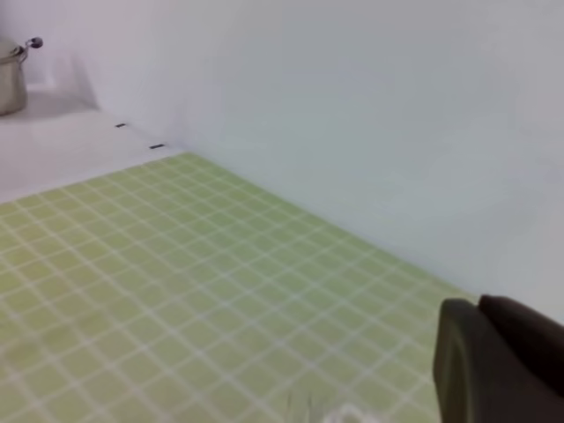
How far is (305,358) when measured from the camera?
59.4 cm

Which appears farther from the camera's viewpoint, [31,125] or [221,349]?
[31,125]

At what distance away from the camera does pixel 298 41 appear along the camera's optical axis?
0.804 metres

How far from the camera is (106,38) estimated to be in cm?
118.4

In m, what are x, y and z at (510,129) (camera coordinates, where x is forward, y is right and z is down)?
(0.626, 0.276, -0.113)

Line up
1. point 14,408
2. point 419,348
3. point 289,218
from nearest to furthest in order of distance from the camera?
point 14,408 < point 419,348 < point 289,218

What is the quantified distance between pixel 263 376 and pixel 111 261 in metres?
0.287

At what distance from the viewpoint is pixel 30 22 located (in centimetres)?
142.4

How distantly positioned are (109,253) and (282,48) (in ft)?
1.322

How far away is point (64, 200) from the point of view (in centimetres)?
86.3

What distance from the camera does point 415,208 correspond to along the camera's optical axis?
2.472 ft

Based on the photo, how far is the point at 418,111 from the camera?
70.3cm

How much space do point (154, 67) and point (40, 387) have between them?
0.734 m

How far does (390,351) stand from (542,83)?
0.339 metres

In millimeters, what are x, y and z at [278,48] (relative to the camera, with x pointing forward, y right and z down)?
(835, 10, -276)

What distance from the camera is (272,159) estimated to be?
92.7 centimetres

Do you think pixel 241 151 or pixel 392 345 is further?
pixel 241 151

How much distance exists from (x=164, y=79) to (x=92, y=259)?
0.489 m

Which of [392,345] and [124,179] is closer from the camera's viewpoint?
[392,345]

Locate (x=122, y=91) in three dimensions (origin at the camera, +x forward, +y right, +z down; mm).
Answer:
(1203, -334, -302)

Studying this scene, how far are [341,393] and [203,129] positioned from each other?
2.096 ft

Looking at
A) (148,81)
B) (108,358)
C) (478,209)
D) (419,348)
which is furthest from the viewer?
(148,81)

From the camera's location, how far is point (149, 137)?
1176 mm
